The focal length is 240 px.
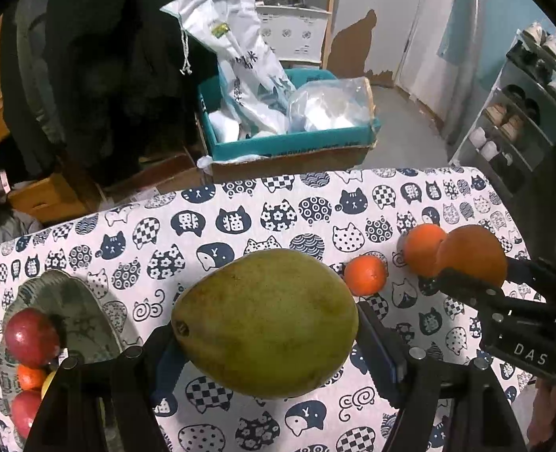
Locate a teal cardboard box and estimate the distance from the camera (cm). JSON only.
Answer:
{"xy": [292, 137], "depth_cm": 40.4}

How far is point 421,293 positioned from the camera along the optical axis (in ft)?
0.839

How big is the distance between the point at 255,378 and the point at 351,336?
0.038m

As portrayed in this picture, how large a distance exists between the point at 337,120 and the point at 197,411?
515mm

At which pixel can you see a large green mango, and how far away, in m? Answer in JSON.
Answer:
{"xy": [264, 324], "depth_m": 0.072}

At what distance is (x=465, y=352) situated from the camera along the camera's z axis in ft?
0.671

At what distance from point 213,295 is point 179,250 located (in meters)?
0.167

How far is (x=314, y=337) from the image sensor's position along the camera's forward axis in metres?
0.073

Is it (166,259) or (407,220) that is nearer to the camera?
(166,259)

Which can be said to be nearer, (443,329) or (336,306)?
(336,306)

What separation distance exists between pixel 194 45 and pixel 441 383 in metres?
0.553

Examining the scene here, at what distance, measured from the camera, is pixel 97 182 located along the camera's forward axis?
0.639 meters

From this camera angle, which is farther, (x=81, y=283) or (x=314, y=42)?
(x=314, y=42)

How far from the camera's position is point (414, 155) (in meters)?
1.013

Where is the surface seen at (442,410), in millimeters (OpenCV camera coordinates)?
(182, 197, 160)

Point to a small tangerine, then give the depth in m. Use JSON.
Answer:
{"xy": [365, 274], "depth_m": 0.222}

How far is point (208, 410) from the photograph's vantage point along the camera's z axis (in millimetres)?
153

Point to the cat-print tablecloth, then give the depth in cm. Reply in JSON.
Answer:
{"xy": [236, 217], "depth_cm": 26.9}

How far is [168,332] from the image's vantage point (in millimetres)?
84

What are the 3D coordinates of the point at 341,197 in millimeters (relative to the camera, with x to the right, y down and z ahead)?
(79, -36, 299)

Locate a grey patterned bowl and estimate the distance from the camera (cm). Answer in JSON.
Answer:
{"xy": [78, 312], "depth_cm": 19.7}

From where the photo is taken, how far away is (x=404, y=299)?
0.813ft

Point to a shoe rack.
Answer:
(530,102)
